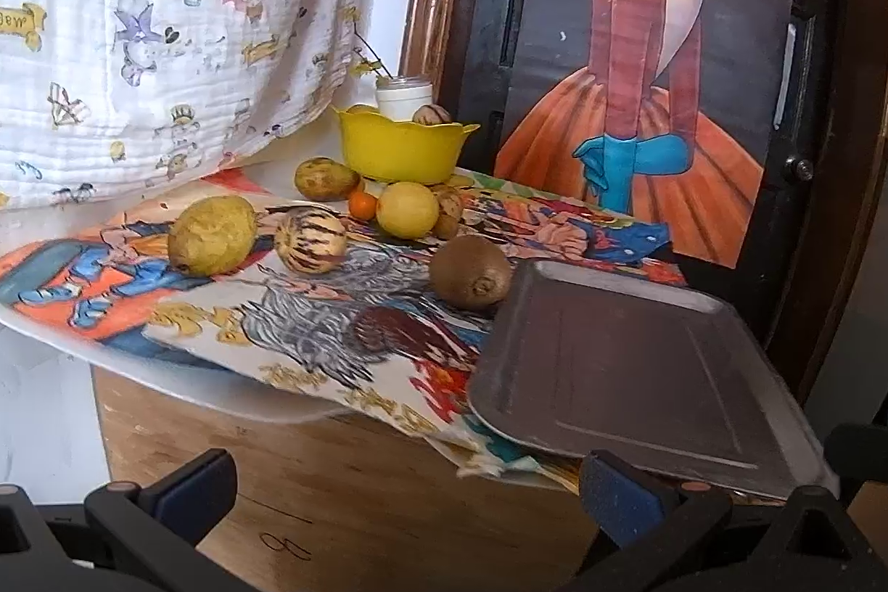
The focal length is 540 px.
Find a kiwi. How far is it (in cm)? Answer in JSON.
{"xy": [469, 272], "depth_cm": 35.8}
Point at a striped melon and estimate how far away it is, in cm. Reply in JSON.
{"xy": [310, 240], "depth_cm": 36.0}
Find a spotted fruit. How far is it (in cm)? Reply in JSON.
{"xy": [326, 179], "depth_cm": 58.9}
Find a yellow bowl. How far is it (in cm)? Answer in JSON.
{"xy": [400, 150], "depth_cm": 70.5}
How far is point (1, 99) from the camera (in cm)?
23.8
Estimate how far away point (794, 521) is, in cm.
7.0
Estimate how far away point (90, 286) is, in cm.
29.8
